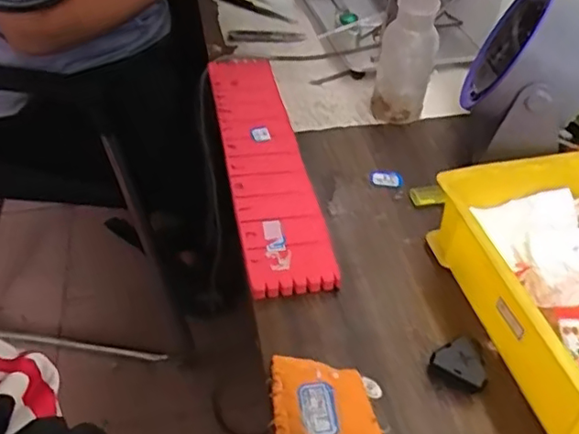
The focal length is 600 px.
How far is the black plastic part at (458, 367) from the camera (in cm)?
42.1
